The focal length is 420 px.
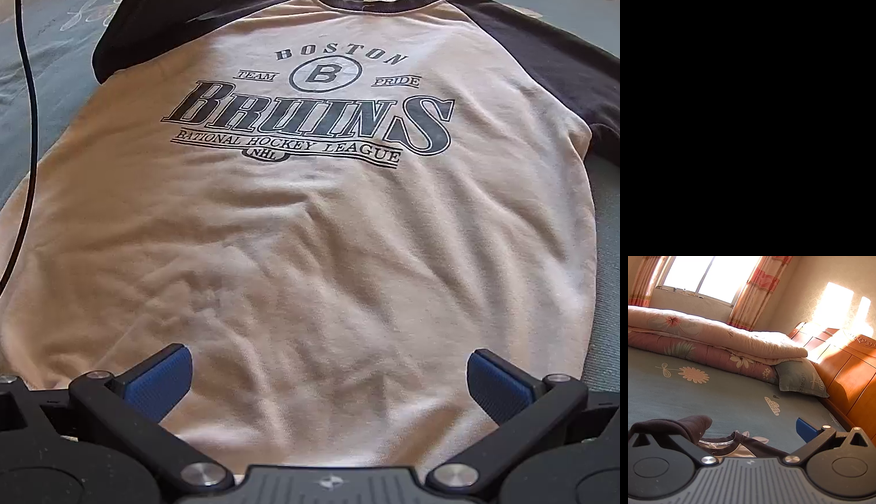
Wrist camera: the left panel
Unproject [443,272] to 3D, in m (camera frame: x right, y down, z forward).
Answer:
(0.070, 0.011, 0.218)

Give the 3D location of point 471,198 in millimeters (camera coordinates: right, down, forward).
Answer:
(96, -32, 241)

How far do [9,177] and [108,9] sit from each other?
421 mm

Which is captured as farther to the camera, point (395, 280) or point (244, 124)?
point (244, 124)

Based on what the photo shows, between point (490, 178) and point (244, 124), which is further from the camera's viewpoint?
point (244, 124)

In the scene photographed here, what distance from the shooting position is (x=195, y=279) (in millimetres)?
237

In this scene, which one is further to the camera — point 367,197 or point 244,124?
point 244,124

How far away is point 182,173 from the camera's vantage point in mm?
293

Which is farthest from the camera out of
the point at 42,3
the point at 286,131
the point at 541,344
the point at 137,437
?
the point at 42,3

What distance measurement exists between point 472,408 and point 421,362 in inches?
1.31

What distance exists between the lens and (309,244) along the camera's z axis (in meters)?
0.234

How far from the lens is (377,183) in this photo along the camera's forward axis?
254 mm

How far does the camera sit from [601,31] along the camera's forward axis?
354 mm

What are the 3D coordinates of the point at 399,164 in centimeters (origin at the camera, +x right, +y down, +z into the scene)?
(5.5, -5.5, 26.2)

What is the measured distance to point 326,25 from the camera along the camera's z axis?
405 millimetres

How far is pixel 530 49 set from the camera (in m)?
0.330

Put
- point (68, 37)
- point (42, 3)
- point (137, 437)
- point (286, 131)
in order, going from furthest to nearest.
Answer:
point (42, 3) > point (68, 37) > point (286, 131) > point (137, 437)

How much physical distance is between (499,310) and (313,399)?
10.2cm

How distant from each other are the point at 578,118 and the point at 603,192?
0.054m

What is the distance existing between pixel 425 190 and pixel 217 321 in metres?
0.142

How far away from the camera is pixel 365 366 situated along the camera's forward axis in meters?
0.196

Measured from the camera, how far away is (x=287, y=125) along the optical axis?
12.04 inches

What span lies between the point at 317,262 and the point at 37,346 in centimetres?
18.8
